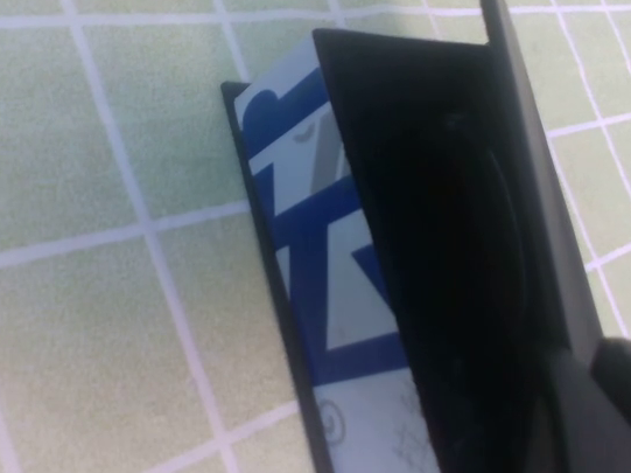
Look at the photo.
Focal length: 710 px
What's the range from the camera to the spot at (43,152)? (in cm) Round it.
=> 14 cm
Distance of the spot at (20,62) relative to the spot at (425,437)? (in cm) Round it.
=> 11 cm
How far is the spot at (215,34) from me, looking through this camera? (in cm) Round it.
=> 17 cm
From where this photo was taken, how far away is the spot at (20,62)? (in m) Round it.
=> 0.14 m
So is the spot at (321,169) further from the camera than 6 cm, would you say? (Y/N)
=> Y
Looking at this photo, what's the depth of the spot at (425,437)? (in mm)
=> 129 mm
